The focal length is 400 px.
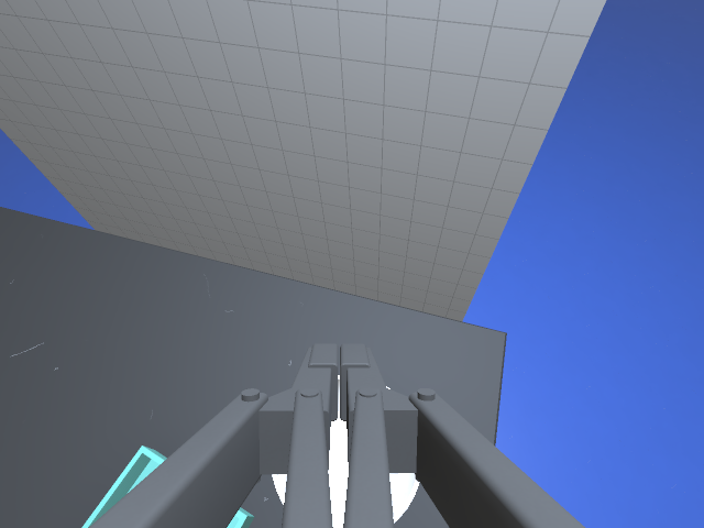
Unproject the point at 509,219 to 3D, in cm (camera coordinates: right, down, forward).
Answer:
(59.4, -16.8, 150.2)

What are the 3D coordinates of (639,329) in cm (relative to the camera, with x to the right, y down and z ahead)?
(89.6, 20.4, 124.4)

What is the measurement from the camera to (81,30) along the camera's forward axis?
0.534m

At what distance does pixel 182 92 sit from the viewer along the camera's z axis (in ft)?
1.879

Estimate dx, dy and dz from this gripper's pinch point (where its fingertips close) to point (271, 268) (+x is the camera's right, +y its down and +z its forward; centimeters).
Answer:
(-18.6, -2.8, 79.4)

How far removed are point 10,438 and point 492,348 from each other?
427 mm

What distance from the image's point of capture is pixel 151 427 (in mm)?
341

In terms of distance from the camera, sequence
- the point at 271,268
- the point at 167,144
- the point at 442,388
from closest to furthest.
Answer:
1. the point at 442,388
2. the point at 167,144
3. the point at 271,268

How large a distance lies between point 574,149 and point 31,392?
1.917m

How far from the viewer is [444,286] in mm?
784

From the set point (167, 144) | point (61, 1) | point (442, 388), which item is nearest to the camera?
point (442, 388)

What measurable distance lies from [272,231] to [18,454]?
1.764 feet

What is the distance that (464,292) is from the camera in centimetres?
77.9

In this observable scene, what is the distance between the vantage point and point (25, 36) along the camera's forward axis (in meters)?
0.573

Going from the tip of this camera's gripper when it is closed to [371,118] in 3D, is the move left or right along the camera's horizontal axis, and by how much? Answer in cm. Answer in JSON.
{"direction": "right", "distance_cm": 3.0}

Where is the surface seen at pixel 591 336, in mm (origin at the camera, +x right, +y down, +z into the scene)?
(742, 224, 1239)

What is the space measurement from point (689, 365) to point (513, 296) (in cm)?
51.9

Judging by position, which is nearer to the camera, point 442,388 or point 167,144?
point 442,388

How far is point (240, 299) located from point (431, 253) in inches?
15.76

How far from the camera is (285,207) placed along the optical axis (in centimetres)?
72.6

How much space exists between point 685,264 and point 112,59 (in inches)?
67.21

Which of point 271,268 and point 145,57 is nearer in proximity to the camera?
point 145,57

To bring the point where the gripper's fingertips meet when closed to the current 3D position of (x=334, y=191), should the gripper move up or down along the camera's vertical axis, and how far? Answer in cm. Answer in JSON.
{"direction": "up", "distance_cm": 15.7}

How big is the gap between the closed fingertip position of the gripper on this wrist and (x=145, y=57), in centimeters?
57.3

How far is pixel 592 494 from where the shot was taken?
1.009m

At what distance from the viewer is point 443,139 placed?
1.658ft

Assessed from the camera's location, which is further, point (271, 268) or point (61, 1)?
point (271, 268)
